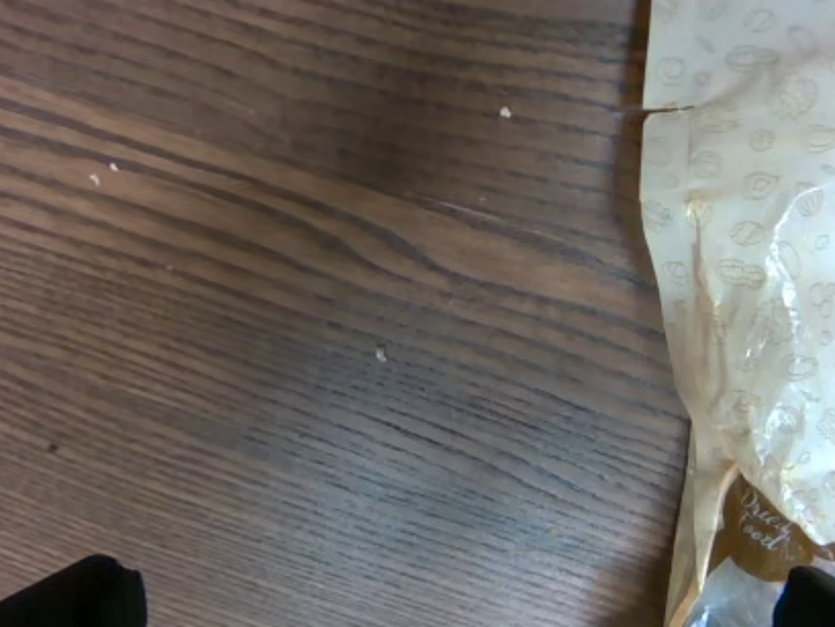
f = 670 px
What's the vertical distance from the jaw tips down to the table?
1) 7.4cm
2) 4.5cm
1

